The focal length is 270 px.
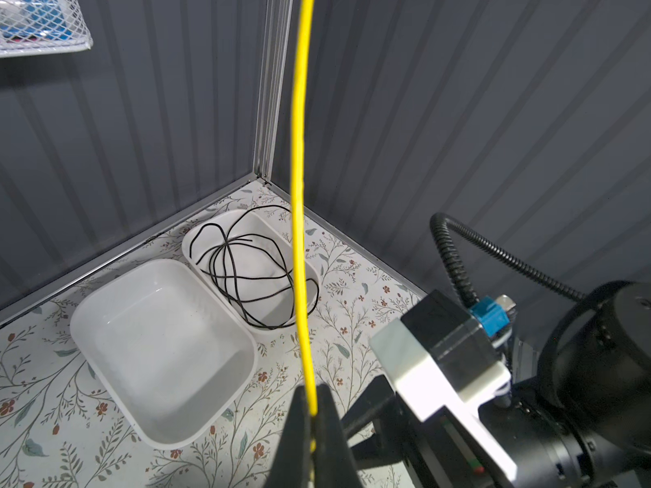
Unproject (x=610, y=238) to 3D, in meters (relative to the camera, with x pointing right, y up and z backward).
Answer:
(0.432, 0.008, -0.443)

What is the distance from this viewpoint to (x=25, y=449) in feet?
1.002

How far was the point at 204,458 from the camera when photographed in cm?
34.9

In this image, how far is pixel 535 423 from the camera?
0.559 ft

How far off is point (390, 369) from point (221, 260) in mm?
473

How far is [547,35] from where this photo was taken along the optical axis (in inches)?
14.66

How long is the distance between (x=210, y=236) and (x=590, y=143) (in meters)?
0.620

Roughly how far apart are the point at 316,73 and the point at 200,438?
2.056 feet

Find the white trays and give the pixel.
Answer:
(156, 338)

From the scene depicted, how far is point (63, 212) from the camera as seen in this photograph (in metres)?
0.405

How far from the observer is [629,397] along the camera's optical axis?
135mm

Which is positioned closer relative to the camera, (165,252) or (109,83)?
(109,83)

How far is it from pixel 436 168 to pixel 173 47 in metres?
0.484

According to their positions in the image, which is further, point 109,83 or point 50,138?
point 109,83

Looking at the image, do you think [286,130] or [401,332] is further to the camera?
[286,130]

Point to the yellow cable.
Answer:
(298, 169)

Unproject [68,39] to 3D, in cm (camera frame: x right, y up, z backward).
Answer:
(-21.7, 16.1, -22.0)

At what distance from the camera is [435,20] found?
423 mm

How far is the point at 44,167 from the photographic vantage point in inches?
13.95
